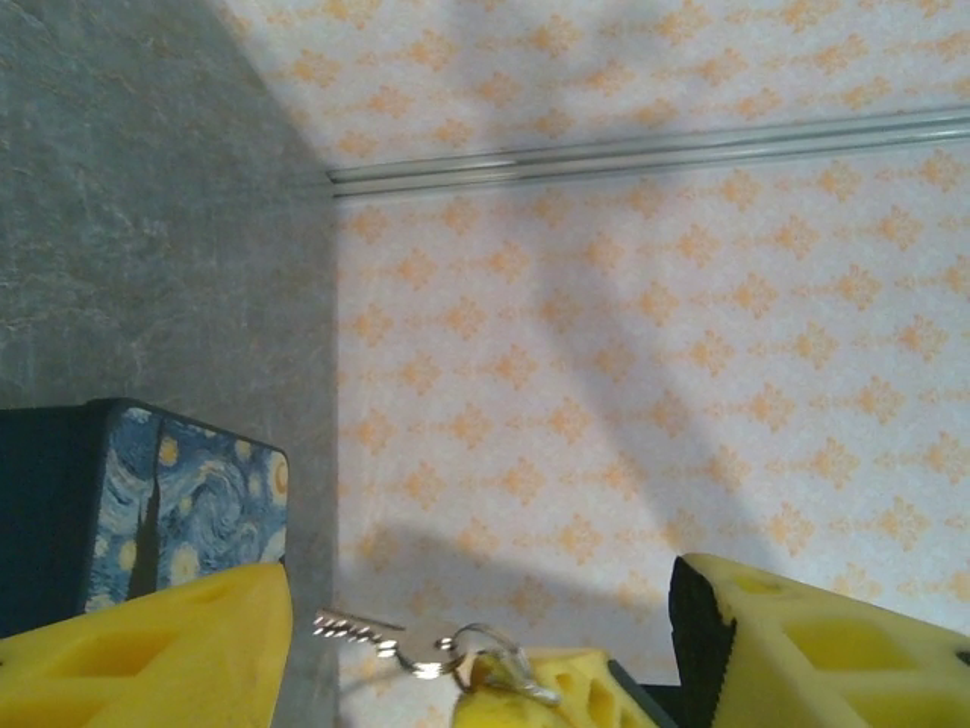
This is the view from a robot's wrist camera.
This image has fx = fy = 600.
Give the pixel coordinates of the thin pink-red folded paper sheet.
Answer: I'd need a view that shows the thin pink-red folded paper sheet, and this one doesn't.
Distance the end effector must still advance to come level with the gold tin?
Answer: This photo doesn't show any gold tin.
